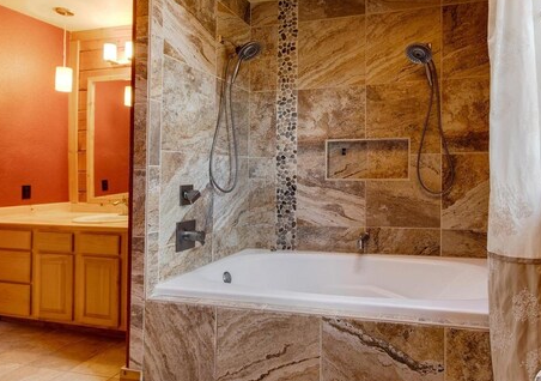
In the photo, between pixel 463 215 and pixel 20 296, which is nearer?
pixel 463 215

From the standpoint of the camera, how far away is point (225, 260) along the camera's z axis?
258 cm

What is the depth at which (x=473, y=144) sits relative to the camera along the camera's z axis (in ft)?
7.85

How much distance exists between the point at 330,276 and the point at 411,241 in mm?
565

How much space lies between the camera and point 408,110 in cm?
254

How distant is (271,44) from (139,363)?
7.06 ft

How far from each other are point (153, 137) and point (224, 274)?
0.90 m

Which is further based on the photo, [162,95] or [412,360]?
[162,95]

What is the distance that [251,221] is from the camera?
295 cm

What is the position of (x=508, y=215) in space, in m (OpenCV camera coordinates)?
(0.85, 0.09, 1.39)

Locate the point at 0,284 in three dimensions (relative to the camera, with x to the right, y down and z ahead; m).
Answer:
(-1.89, 0.65, 3.02)

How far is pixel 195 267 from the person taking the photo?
2.39 m

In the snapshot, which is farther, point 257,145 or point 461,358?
point 257,145

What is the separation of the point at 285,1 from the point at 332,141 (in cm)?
107

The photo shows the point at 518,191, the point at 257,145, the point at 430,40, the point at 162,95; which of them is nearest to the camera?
the point at 518,191

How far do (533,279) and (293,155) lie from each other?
1751 mm

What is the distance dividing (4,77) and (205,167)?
1841mm

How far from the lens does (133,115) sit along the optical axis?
2.04 meters

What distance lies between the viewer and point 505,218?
140 cm

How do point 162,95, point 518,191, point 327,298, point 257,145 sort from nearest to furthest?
point 518,191
point 327,298
point 162,95
point 257,145

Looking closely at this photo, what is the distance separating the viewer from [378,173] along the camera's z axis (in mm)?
2638

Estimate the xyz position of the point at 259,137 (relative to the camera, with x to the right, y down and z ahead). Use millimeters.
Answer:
(-79, -388, 2928)

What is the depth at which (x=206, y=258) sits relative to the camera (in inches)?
98.7
